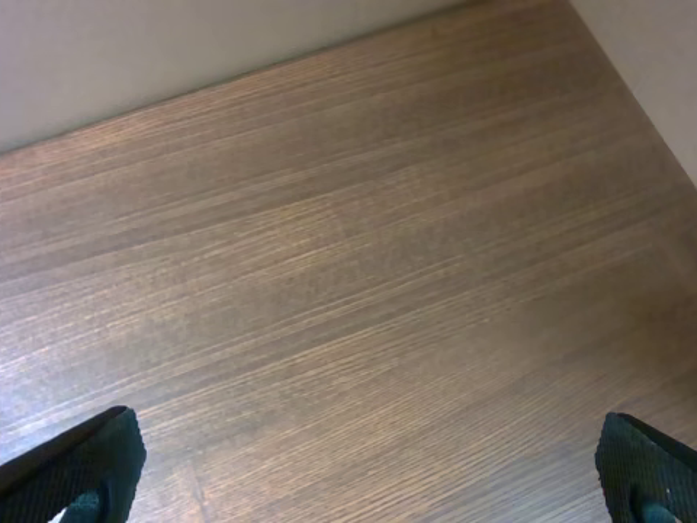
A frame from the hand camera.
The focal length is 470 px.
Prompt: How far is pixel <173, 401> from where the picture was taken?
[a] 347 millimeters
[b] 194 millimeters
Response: [a] 347 millimeters

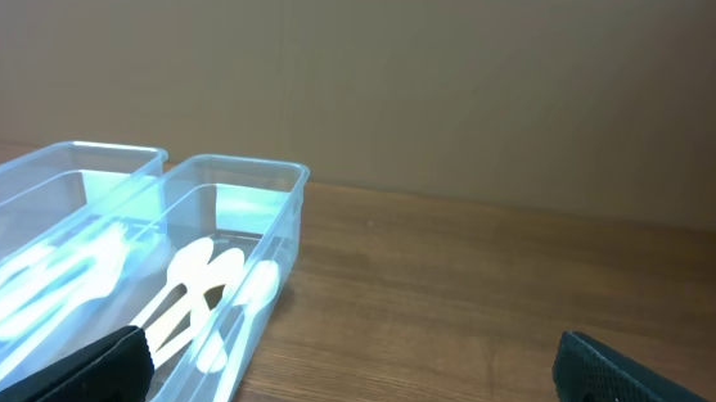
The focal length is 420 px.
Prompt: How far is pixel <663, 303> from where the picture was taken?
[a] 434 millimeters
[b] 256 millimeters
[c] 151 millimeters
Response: [a] 434 millimeters

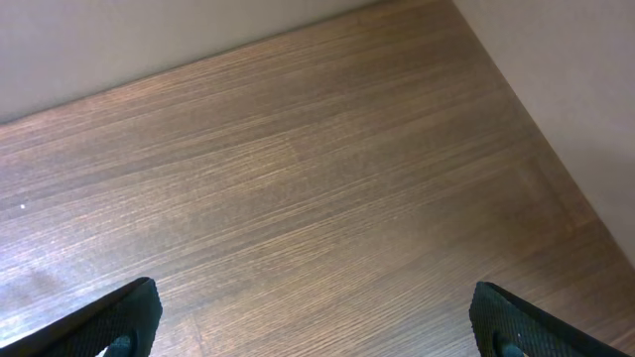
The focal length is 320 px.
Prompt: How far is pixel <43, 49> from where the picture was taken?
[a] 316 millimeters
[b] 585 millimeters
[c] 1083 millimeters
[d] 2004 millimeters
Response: [a] 316 millimeters

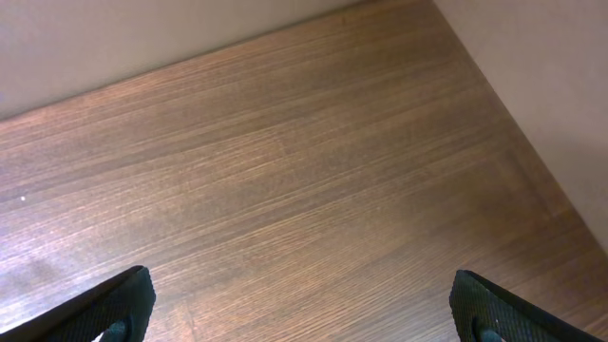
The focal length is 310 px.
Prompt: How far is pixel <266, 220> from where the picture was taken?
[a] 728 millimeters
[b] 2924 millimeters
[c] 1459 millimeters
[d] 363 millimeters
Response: [d] 363 millimeters

